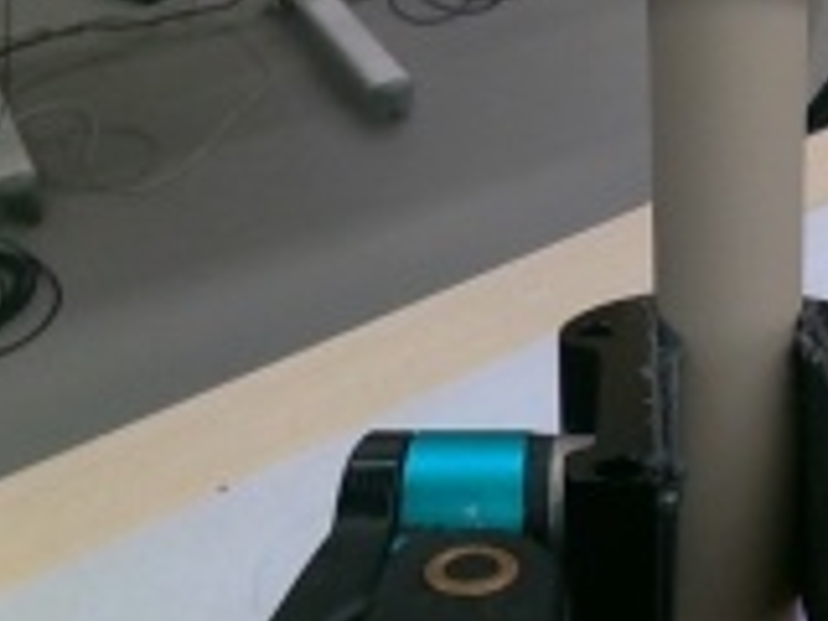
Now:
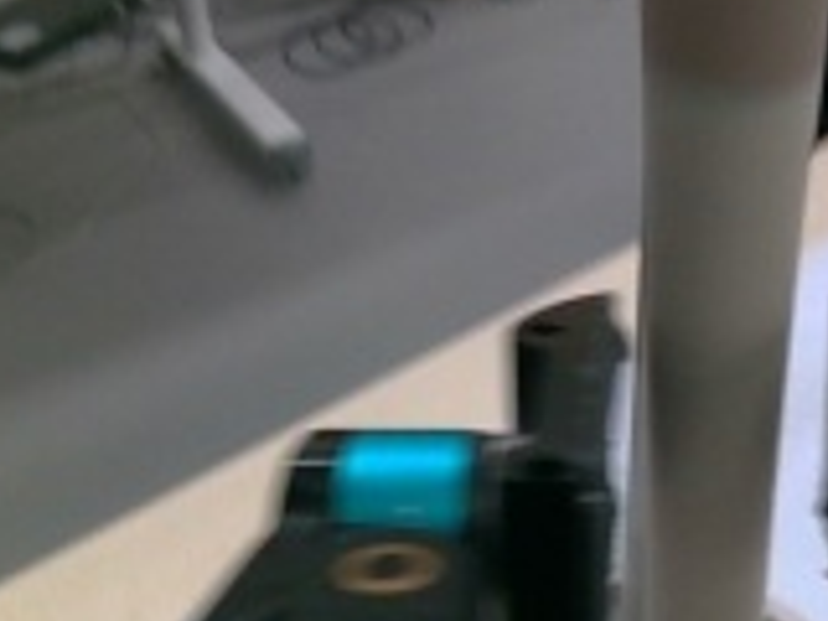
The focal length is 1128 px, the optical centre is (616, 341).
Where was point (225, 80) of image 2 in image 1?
[335, 21]
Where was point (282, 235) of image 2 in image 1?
[381, 170]
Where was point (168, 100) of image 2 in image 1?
[281, 37]
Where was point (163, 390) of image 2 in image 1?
[267, 303]
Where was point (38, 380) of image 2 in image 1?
[156, 286]
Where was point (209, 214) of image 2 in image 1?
[315, 146]
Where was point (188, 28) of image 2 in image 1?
out of view
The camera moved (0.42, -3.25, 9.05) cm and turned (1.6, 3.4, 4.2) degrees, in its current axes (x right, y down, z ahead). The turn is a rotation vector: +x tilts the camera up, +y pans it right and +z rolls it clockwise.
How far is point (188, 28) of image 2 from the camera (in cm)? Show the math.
Match in image 1: out of view, so can't triangulate
Depth ≈ 185.5 cm
